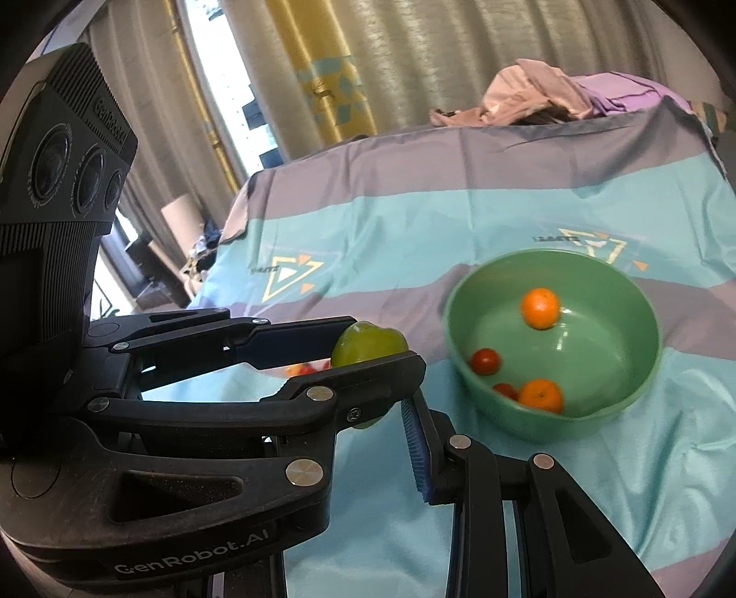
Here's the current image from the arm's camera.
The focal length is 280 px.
1. Seen from the camera, which is farther off, point 427,237 or point 183,244?
[A] point 183,244
[B] point 427,237
A
2. Seen from the camera, which is farther off, point 538,240 or point 452,123?
[A] point 538,240
[B] point 452,123
B
3. Seen from the camera, which is farther off, point 158,305 or point 235,219?
[A] point 158,305
[B] point 235,219
A
4. Work out how far point 583,423 is from the camera's viewpoint.
[A] 6.9 centimetres
[B] 13.0 centimetres
B
